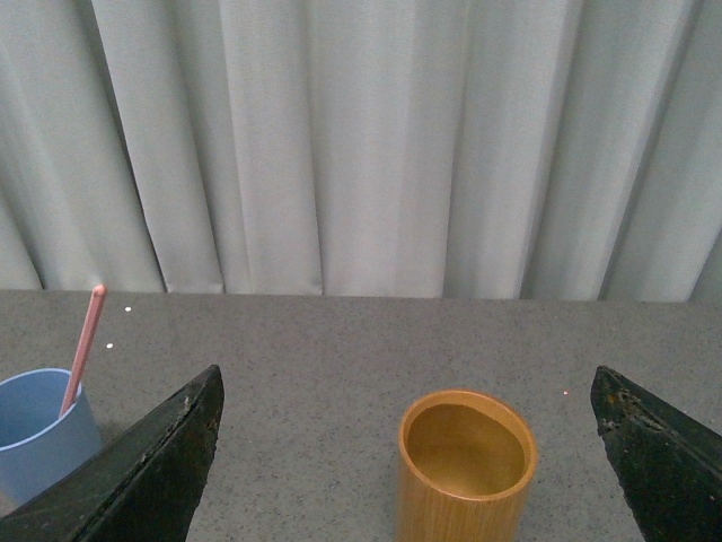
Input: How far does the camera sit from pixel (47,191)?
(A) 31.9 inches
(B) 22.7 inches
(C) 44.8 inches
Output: (B) 22.7 inches
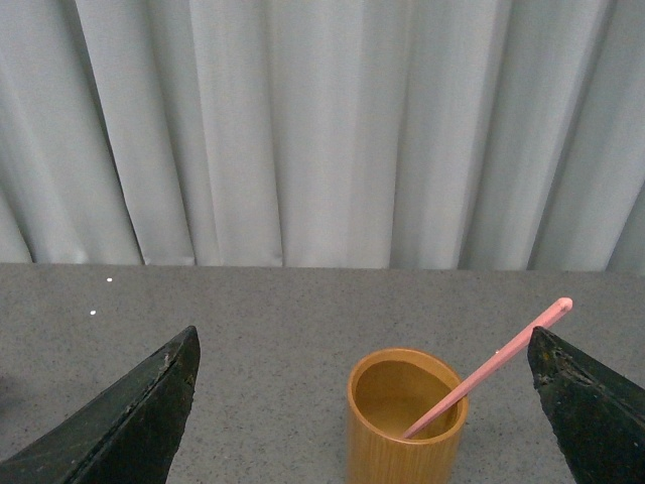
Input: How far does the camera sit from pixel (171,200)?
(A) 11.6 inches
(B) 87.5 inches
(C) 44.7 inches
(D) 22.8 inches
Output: (D) 22.8 inches
